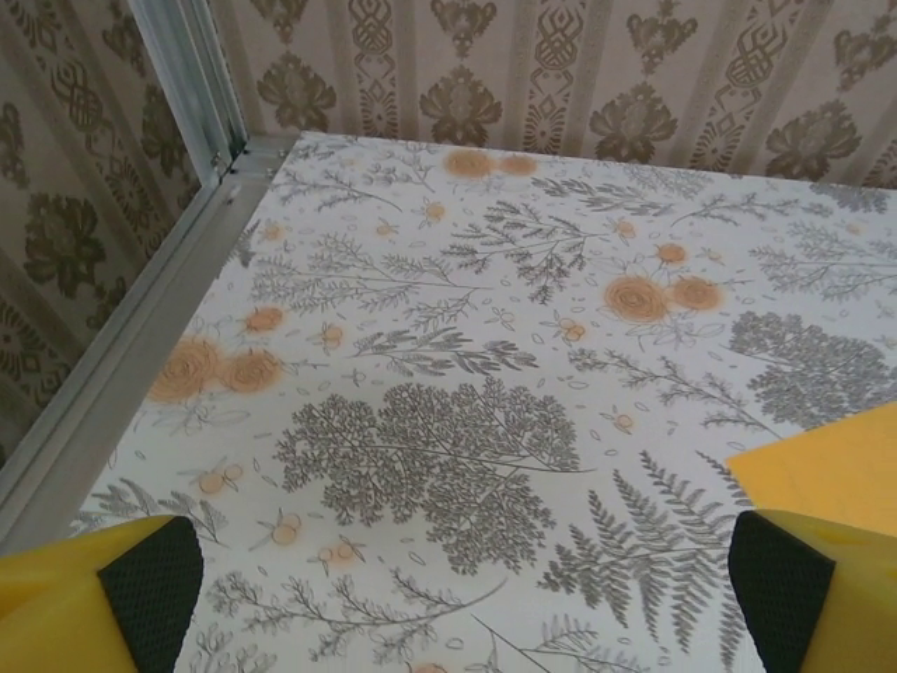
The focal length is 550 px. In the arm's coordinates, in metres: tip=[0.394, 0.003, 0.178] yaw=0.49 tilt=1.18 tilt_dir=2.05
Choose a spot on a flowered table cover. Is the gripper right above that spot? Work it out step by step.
Flowered table cover: at (446, 412)
Going straight down, the gripper lands: below the picture
Error right in the picture ≈ -0.004 m
Error up in the picture ≈ 0.131 m
Picture right, in the arm's axes = (cos(yaw), sin(yaw)) = (cos(0.49), sin(0.49)) = (0.882, 0.471)
Picture up, in the arm's axes = (-sin(yaw), cos(yaw)) = (-0.471, 0.882)
Move = error right × picture right + error up × picture up = -0.004 × (0.882, 0.471) + 0.131 × (-0.471, 0.882) = (-0.065, 0.114) m
New position = tip + move = (0.394, 0.003) + (-0.065, 0.114) = (0.329, 0.117) m
Distance to move = √((-0.065)² + 0.114²) = 0.131 m
Lined up (within 0.02 m)? 0.131 ≥ 0.02, so no
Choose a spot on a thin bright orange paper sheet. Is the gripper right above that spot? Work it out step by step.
Thin bright orange paper sheet: at (833, 473)
Going straight down, the gripper lands: below the picture
Error right in the picture ≈ 0.196 m
Error up in the picture ≈ 0.096 m
Picture right, in the arm's axes = (cos(yaw), sin(yaw)) = (cos(0.49), sin(0.49)) = (0.882, 0.471)
Picture up, in the arm's axes = (-sin(yaw), cos(yaw)) = (-0.471, 0.882)
Move = error right × picture right + error up × picture up = 0.196 × (0.882, 0.471) + 0.096 × (-0.471, 0.882) = (0.128, 0.177) m
New position = tip + move = (0.394, 0.003) + (0.128, 0.177) = (0.522, 0.180) m
Distance to move = √(0.128² + 0.177²) = 0.218 m
Lined up (within 0.02 m)? 0.218 ≥ 0.02, so no
